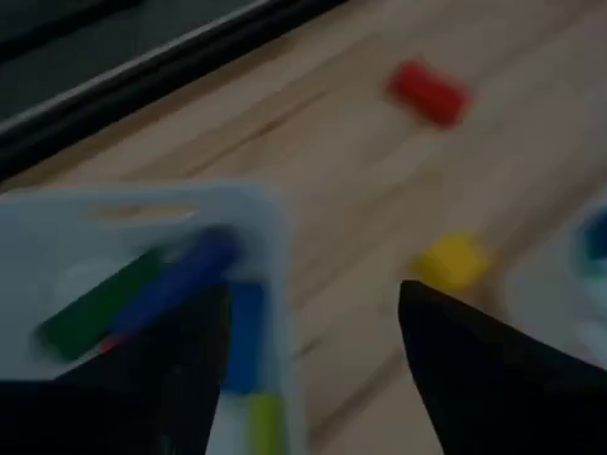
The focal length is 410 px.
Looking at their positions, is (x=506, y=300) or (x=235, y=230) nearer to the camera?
(x=235, y=230)

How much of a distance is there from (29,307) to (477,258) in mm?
251

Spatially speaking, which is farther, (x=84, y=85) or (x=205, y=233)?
(x=84, y=85)

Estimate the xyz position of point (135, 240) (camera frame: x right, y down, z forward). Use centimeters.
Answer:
(-9.5, 0.7, 22.7)

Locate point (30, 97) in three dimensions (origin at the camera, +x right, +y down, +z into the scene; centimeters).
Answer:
(-19.0, -9.1, 27.5)

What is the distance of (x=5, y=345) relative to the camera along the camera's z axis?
176 millimetres

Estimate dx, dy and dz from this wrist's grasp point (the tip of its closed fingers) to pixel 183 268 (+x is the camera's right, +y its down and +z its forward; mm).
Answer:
(-70, 2, 109)

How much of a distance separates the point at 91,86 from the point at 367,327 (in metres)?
0.243

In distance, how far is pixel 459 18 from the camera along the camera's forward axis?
37.5 cm

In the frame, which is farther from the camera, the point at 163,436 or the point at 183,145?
the point at 183,145

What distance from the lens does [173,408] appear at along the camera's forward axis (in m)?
0.063

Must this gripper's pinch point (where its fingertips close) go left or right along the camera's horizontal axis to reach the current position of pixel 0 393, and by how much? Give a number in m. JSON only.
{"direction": "left", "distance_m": 0.031}

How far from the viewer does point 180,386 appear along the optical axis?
6.5 cm

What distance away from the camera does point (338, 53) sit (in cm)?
33.8

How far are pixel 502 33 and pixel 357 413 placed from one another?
34.8cm

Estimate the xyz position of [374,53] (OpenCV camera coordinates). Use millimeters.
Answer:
(59, -144, 344)

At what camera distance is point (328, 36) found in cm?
34.3

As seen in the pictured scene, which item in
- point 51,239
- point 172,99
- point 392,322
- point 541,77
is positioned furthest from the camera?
point 541,77

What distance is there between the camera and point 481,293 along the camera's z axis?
279mm

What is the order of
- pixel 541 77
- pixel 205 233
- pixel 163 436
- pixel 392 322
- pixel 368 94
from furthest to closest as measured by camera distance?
pixel 541 77
pixel 368 94
pixel 392 322
pixel 205 233
pixel 163 436

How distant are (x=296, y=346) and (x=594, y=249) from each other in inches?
8.80

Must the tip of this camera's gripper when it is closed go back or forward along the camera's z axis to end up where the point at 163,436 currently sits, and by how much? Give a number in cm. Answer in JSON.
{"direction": "back", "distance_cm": 5.0}

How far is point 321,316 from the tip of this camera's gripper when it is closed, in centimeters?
15.1

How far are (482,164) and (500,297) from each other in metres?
0.102

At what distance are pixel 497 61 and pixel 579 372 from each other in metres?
0.365

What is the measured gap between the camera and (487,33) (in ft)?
1.226

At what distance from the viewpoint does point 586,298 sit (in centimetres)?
29.0
